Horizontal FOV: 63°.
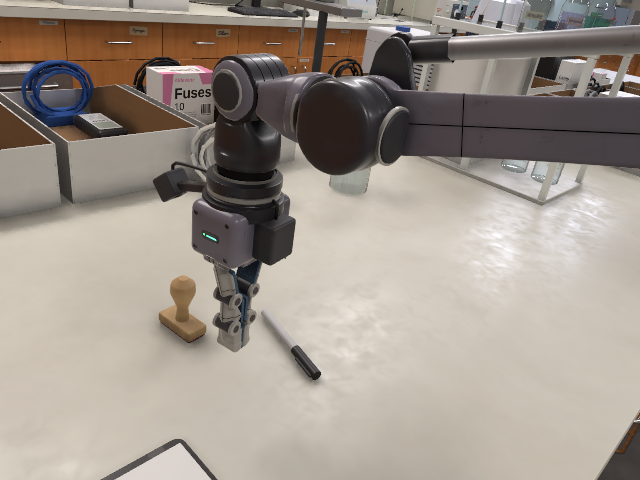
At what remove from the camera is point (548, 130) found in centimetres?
29.2

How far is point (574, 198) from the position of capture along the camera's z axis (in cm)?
134.6

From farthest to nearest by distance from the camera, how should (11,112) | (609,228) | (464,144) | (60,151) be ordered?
1. (609,228)
2. (11,112)
3. (60,151)
4. (464,144)

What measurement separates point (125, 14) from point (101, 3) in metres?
0.109

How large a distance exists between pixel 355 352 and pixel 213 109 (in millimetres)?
985

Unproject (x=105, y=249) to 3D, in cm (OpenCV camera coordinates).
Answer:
(-33.6, 1.5, 82.6)

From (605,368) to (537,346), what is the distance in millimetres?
92

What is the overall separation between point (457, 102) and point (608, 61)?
731.4 centimetres

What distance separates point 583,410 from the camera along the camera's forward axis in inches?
25.61

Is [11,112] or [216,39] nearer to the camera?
[11,112]

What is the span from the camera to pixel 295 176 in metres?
1.213

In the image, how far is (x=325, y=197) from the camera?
1.129 meters

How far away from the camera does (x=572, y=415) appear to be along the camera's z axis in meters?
0.640

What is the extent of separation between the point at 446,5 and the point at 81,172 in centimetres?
368.7

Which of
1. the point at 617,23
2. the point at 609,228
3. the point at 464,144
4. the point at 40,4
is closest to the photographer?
the point at 464,144

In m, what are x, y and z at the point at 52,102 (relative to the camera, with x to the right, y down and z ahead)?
(-0.671, -0.345, 1.323)

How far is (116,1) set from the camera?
2.257 meters

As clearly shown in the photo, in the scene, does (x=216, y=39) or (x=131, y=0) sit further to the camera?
(x=216, y=39)

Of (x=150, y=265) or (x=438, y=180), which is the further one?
(x=438, y=180)

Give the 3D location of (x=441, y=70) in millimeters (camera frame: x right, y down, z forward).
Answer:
(321, -448, 1393)

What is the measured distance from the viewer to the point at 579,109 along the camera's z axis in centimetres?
28.0

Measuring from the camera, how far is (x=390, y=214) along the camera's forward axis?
1097 millimetres

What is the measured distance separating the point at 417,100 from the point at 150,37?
2.345 meters
